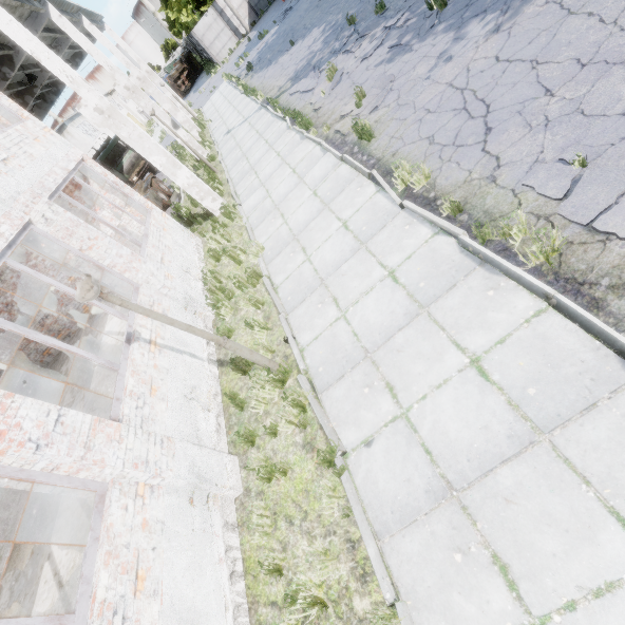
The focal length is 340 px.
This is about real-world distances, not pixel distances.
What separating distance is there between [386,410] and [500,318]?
1.74 m

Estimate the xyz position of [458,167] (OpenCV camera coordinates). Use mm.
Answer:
(2392, -2385, 5602)

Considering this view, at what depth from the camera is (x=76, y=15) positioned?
16.9m

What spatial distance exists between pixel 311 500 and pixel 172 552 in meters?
1.74

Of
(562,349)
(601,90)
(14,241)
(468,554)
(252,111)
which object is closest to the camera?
(468,554)

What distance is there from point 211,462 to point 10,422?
102 inches

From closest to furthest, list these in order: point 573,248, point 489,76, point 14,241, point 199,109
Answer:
point 573,248, point 14,241, point 489,76, point 199,109

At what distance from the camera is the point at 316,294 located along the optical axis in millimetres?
6373

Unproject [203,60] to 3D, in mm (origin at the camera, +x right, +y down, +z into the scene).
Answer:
(-16997, -38958, 51606)

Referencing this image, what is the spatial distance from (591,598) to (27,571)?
8051mm

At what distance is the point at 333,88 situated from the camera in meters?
10.9

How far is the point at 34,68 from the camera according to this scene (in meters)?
16.8

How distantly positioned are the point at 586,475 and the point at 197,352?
6.38m

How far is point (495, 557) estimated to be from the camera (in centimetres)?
300

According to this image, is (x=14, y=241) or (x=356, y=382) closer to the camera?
(x=356, y=382)

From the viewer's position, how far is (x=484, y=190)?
5.04 meters

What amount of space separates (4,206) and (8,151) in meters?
2.16

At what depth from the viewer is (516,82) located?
5.70 meters

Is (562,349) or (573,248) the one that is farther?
(573,248)

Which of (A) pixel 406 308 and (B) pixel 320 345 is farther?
(B) pixel 320 345

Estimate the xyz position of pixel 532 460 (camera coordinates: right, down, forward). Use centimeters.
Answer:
(201, 136, 317)

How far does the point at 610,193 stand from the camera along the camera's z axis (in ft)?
12.6

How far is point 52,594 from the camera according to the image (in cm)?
492
